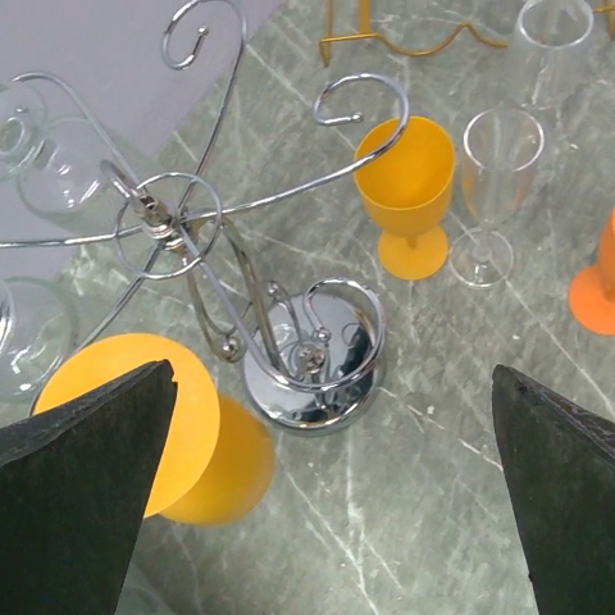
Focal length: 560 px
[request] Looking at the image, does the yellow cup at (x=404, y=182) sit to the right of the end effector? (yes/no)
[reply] Yes.
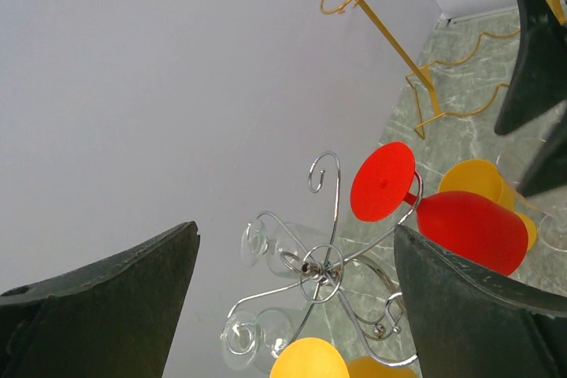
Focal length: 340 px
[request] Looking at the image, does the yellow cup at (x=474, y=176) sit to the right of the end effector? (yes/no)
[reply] Yes.
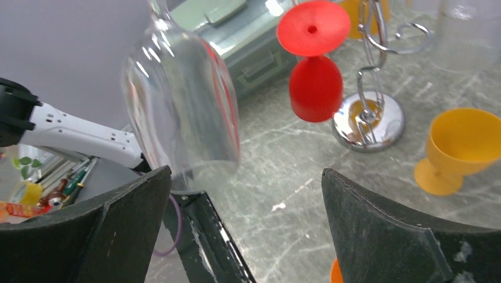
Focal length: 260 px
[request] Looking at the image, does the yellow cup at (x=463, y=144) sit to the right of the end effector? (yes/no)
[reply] Yes.
